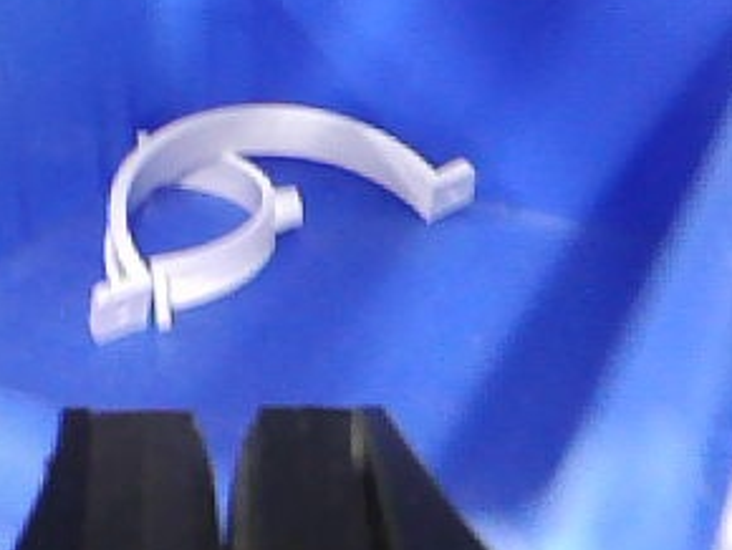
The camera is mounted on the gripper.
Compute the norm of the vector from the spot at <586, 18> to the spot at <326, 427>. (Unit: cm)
45.0 centimeters.
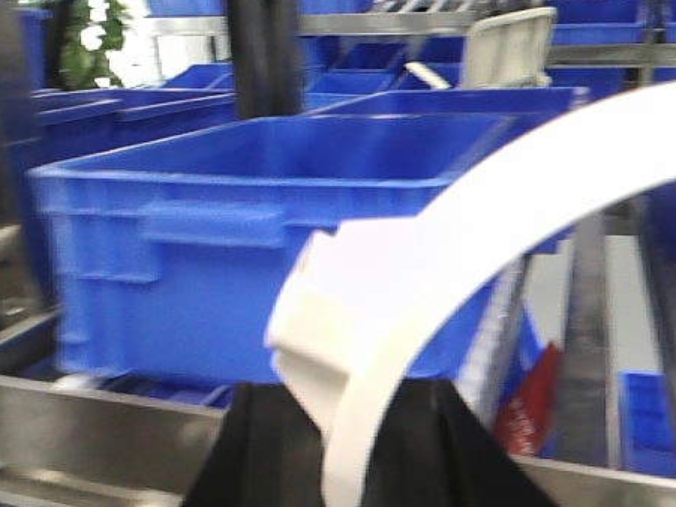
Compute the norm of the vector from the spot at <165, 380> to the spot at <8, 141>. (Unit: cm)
25.8 centimeters.
